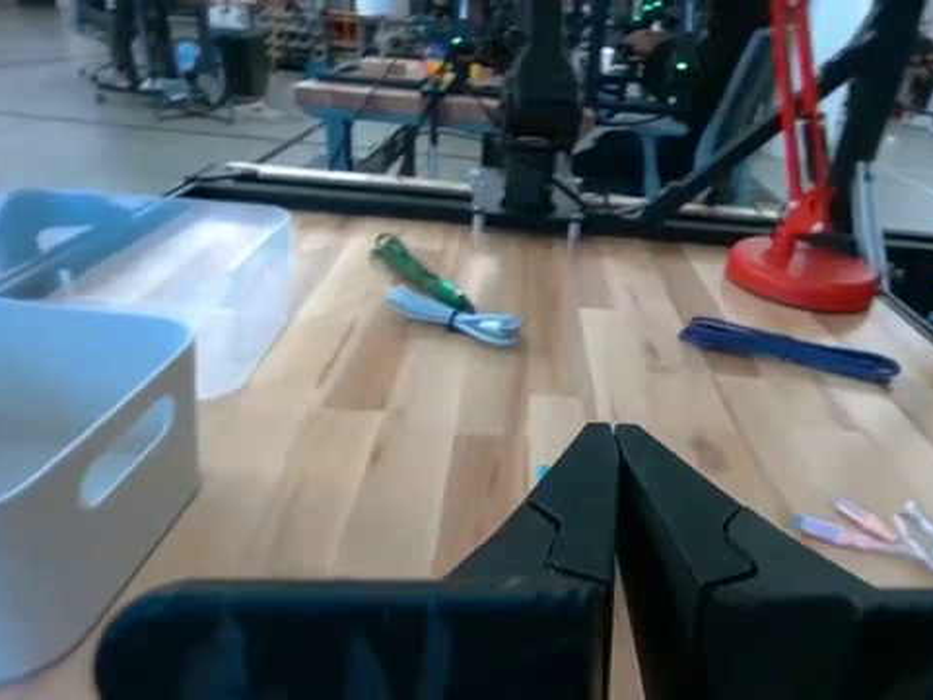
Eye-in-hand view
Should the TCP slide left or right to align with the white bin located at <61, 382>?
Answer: Left.
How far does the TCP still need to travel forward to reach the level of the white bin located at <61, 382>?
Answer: Approx. 0.184 meters.
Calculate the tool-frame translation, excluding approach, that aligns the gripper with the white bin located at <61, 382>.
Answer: Left: 0.252 meters, down: 0.060 meters.
